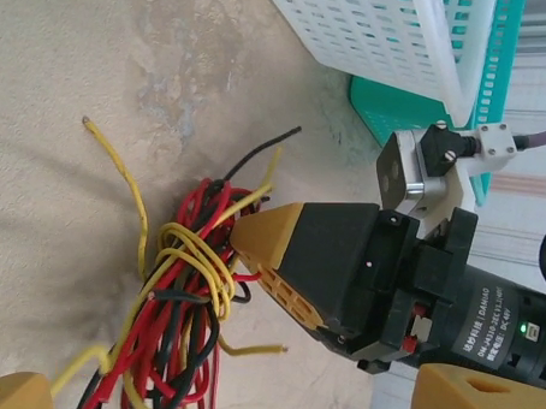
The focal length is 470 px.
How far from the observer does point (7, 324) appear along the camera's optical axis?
0.156 m

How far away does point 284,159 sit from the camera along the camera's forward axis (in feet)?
1.089

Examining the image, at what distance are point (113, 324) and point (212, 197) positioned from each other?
0.248 ft

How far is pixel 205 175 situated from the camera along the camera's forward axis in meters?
0.250

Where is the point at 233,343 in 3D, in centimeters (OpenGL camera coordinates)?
(-2.6, -9.2, -30.7)

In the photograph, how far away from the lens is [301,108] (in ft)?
1.127

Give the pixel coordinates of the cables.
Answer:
[171, 335]

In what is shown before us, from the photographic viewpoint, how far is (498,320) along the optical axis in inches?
8.01

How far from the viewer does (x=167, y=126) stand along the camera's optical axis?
218mm

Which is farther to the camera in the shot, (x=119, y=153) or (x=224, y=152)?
(x=224, y=152)

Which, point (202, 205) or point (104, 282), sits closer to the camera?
point (104, 282)

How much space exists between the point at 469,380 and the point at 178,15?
0.191 meters

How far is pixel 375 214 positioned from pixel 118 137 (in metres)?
0.121

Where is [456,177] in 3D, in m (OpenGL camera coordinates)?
(0.093, 0.014, -0.250)

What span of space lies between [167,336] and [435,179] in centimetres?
16.4

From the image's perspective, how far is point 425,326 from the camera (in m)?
0.193

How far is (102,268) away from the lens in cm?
19.4

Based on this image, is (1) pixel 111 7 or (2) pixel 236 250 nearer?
(1) pixel 111 7
